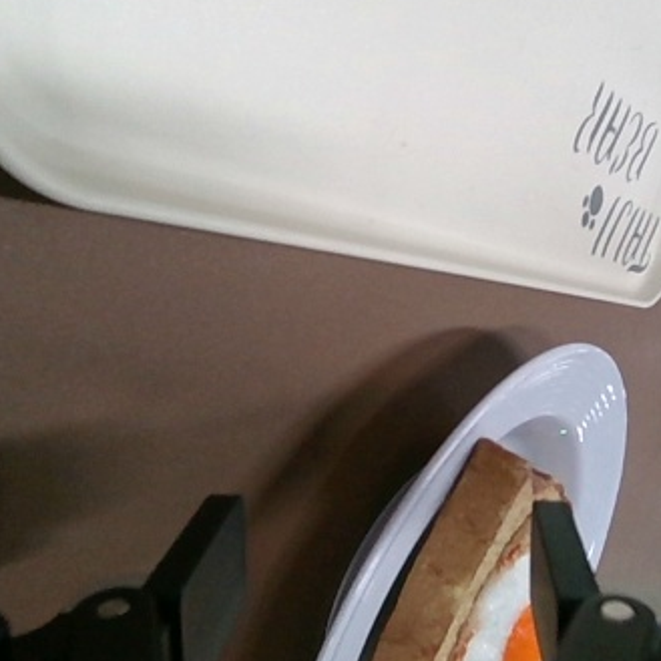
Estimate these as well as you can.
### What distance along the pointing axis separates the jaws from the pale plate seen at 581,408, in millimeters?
145mm along the approach axis.

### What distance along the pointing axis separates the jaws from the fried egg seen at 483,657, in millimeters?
89mm along the approach axis.

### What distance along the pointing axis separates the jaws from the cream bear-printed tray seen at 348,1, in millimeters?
32mm along the approach axis.

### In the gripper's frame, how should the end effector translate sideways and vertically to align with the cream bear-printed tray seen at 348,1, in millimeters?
Go 11mm left and 124mm up.

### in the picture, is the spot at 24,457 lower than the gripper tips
No.

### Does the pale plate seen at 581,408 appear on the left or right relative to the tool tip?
Right, I think.

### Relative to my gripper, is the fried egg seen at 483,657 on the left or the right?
Looks like right.

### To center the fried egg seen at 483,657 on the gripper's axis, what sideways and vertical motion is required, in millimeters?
The gripper should go 26mm right and 76mm down.

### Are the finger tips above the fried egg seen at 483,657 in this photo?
Yes.

